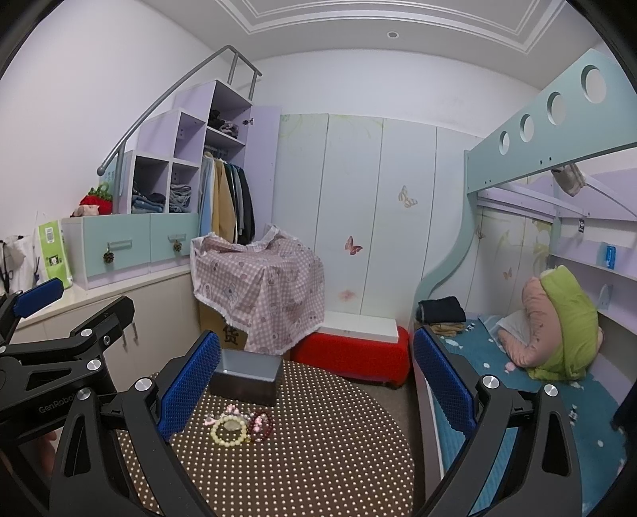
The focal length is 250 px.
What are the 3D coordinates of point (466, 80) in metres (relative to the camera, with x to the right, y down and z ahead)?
(1.246, -1.503, 1.279)

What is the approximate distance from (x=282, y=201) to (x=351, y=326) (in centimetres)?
103.6

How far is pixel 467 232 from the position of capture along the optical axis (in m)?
1.468

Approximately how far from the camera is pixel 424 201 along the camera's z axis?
1547mm

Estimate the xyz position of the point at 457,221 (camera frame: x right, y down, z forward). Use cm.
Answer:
(100.6, -30.6, 150.1)

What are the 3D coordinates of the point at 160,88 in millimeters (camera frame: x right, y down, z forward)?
(-1023, -1183, 1075)

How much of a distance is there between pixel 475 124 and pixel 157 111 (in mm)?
2303

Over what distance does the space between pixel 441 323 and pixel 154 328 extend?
5.270ft

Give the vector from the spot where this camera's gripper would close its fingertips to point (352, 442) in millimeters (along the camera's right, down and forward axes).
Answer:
(67, 272, 214)

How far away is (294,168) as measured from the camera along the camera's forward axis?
5.716 feet

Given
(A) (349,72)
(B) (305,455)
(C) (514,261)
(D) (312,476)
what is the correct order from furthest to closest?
(A) (349,72), (C) (514,261), (B) (305,455), (D) (312,476)

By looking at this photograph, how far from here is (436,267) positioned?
1.575 m

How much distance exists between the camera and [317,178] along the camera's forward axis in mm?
1715

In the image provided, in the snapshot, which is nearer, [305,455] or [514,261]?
[305,455]

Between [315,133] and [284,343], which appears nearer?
[284,343]

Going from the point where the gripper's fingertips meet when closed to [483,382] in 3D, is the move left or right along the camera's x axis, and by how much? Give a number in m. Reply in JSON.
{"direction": "right", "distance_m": 0.061}

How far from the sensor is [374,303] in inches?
69.10

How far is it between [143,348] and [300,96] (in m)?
2.024

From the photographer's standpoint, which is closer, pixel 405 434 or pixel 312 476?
pixel 312 476

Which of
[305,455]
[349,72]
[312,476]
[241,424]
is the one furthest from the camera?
[349,72]

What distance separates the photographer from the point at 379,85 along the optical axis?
1.490 metres

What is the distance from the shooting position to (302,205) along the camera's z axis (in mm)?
1773

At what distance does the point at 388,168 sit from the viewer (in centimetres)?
157.6

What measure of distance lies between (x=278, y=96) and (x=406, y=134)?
3.598 feet

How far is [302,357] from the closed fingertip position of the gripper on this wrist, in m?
1.545

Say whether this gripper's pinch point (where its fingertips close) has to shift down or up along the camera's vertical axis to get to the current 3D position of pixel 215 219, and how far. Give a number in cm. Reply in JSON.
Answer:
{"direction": "up", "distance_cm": 30.7}

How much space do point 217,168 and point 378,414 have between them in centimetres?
150.5
